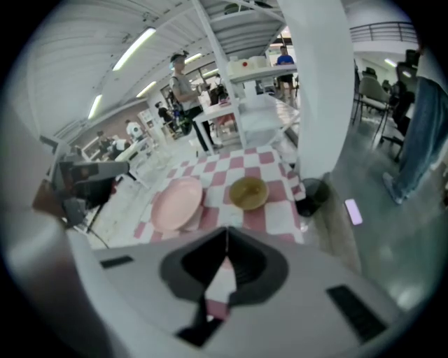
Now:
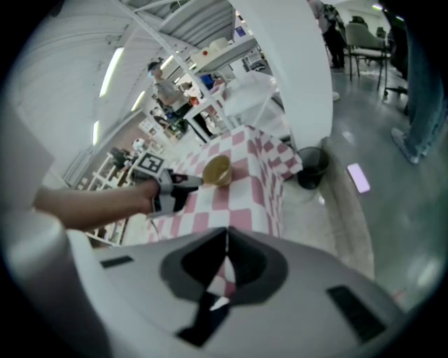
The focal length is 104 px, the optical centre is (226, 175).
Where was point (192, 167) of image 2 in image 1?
[207, 175]
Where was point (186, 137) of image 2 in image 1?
[183, 139]
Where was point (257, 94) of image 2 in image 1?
[274, 117]
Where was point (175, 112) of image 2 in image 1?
[183, 112]
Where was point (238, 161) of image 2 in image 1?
[271, 181]
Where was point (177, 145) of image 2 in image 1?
[171, 145]
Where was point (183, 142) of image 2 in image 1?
[179, 143]
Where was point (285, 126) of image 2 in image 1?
[292, 153]
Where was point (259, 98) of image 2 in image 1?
[277, 123]
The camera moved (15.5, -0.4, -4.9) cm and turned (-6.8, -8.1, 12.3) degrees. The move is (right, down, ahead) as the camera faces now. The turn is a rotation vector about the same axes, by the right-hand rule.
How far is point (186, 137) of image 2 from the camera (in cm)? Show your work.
Same point in image 1: (183, 139)
Lens distortion: small
With the camera's turn undone = (183, 139) rotated by (6.8, 8.1, -12.3) degrees = (190, 136)
Shift in x = 190 - 186 = 4 px, too small to triangulate
Depth ≈ 343.3 cm
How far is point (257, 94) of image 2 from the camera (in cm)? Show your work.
Same point in image 1: (274, 117)
Lens distortion: too large to triangulate
Depth ≈ 74.3 cm
